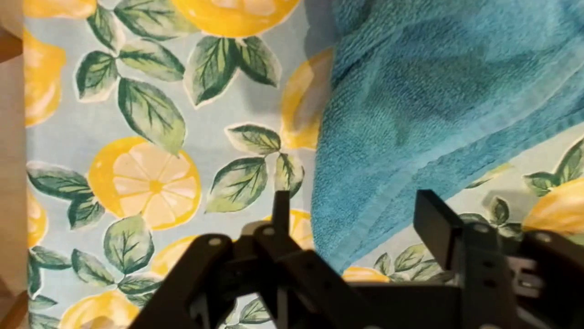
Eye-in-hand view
**Question:** Could you estimate how far the surface at 224,315 is from the camera in millimetres?
**Answer:** 118

**Question:** Tell me the distance between the surface at 242,48 and the surface at 482,281. In millimetres, please.
**Answer:** 171

**Question:** Camera-wise, the surface at 482,281 or the surface at 379,45, which is closer?
**Answer:** surface at 482,281

**Question:** The surface at 379,45 to the surface at 224,315, how far in millimetres?
**Answer:** 169

**Question:** From the camera's viewpoint, is the surface at 561,102 closer in than the surface at 352,20? Reply YES or NO.
**Answer:** NO

**Question:** The surface at 242,264 — depth in millimetres?
**Answer:** 108

